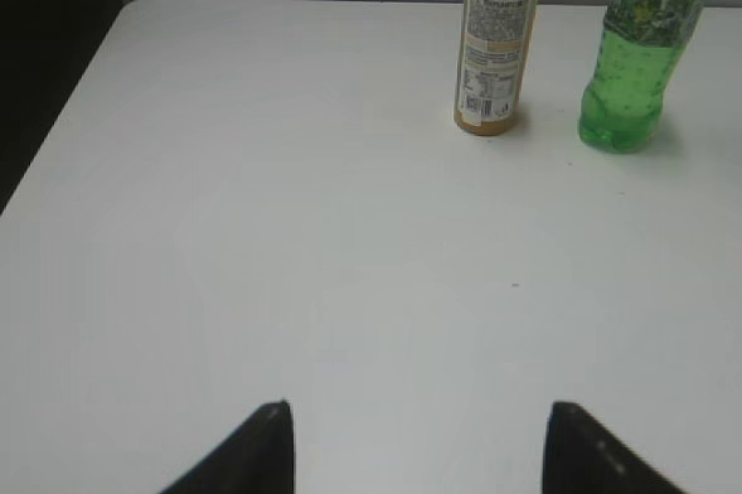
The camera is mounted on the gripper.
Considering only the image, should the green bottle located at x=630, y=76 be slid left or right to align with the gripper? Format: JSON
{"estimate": "left"}
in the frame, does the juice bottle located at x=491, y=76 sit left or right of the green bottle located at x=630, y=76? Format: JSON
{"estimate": "left"}
